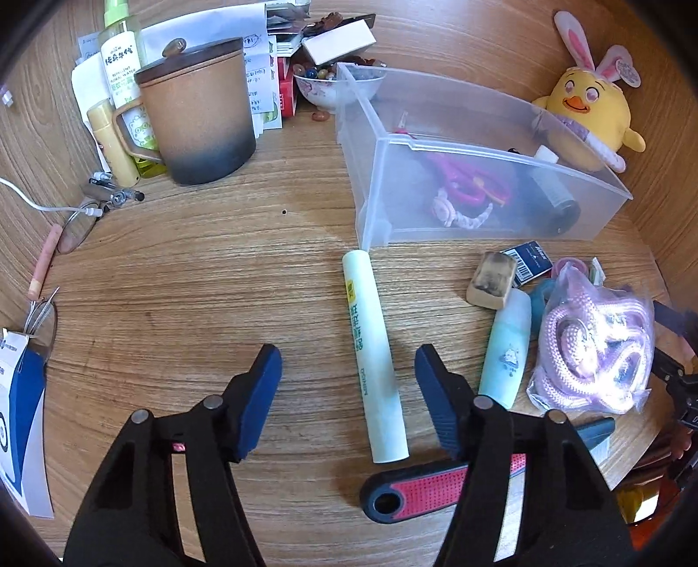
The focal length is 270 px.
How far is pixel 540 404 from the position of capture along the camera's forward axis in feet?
0.352

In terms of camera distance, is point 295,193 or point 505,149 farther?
point 505,149

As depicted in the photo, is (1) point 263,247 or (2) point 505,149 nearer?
(1) point 263,247

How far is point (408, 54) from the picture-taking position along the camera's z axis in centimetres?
26.1

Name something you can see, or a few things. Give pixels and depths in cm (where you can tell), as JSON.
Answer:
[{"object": "clear plastic bin", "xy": [523, 157]}, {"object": "light-blue bottle", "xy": [506, 349], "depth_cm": 11.7}, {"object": "red-and-black knife handle", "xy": [418, 488], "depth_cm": 8.1}, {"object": "lidded brown mug", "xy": [196, 114], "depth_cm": 13.9}, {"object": "pale green tube", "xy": [374, 357], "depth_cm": 11.3}]

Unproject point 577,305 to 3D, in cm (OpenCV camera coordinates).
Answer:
(12.1, 1.3, 10.2)

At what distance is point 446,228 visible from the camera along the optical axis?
15.6cm

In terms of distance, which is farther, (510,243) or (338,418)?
(510,243)

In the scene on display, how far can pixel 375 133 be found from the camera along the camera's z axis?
9.7cm

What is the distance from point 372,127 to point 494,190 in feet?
0.254

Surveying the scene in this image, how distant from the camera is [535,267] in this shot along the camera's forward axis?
15.6cm

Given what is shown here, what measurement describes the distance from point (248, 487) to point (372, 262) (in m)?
0.139

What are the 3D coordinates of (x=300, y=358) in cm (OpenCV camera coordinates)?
(-2.3, 3.7, 12.5)

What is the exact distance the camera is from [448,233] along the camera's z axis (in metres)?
0.161

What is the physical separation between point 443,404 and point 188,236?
182 millimetres

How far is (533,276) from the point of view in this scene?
152 millimetres

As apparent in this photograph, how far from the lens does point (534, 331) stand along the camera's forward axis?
13.0 cm

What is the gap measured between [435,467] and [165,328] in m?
0.155
